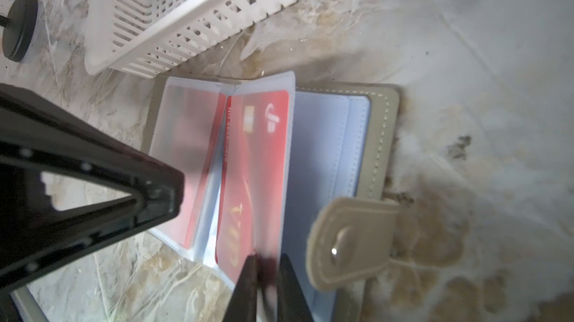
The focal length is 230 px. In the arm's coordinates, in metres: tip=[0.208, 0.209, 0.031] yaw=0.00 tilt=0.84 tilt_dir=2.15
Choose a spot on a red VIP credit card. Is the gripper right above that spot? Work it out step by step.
Red VIP credit card: pixel (252, 199)
Going straight down, the gripper lands at: (269, 268)
Error right in the image ≈ -0.005 m
Error up in the image ≈ 0.026 m
Image right, in the arm's axes = (cos(yaw), sin(yaw)) = (cos(0.00), sin(0.00)) = (1.000, 0.000)
Image up, in the arm's axes = (-sin(yaw), cos(yaw)) = (0.000, 1.000)
Move = error right * image right + error up * image up = -0.005 * (1.000, 0.000) + 0.026 * (0.000, 1.000) = (-0.005, 0.026) m
New position = tip + move = (0.208, 0.209) + (-0.005, 0.026) = (0.203, 0.235) m
Distance to move = sqrt((-0.005)^2 + 0.026^2) = 0.026 m
Lined up (within 0.02 m)? 0.026 >= 0.02, so no
